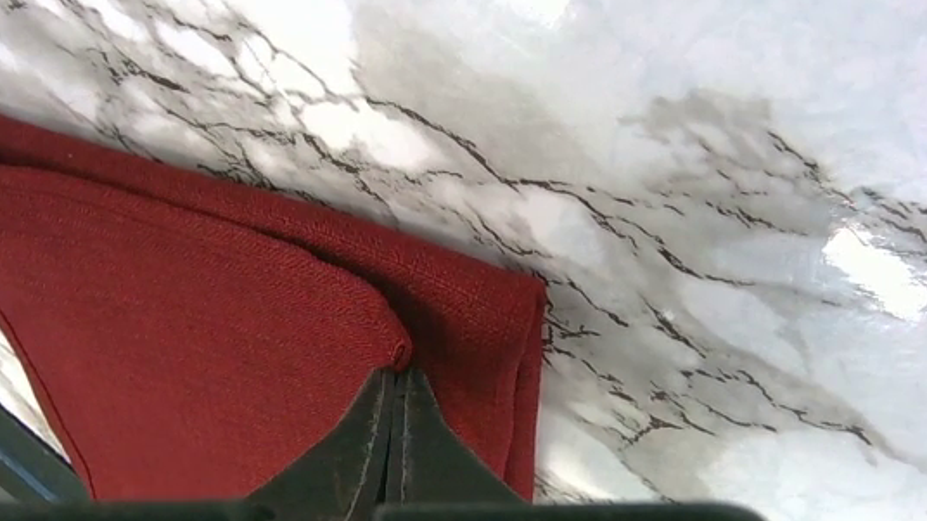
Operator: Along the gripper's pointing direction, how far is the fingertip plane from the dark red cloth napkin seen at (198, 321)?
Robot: about 4.9 cm
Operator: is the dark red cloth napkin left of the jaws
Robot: yes
